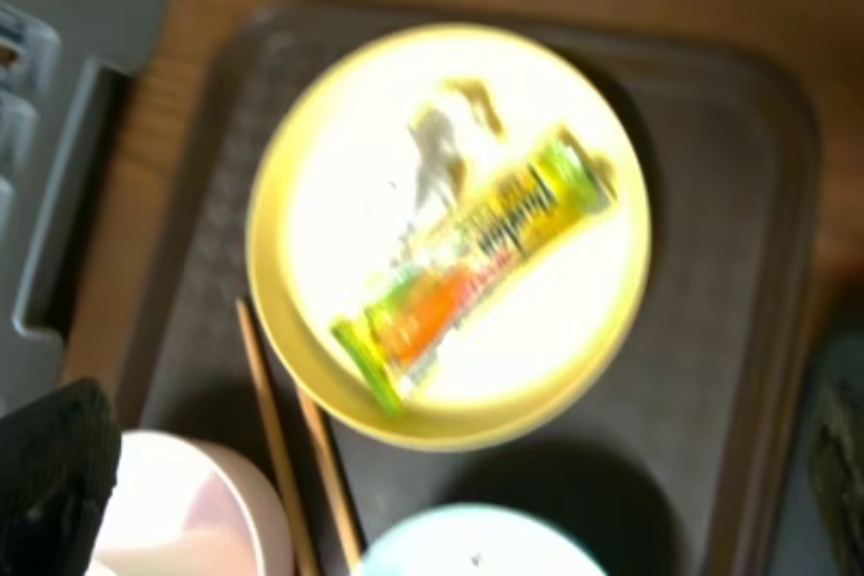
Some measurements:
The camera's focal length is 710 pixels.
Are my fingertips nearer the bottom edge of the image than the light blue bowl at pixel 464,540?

No.

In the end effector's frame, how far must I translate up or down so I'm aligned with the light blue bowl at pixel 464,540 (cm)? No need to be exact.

It's 18cm down.

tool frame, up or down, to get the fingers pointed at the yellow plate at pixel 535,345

The gripper should go down.

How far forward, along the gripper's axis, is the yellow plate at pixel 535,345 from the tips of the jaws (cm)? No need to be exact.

Around 18cm to go.

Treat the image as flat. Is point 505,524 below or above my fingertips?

Point 505,524 appears below the fingertips in the image.

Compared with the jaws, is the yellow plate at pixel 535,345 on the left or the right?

Easy: right.

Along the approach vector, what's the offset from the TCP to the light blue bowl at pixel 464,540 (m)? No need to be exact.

I'd say 0.13m.

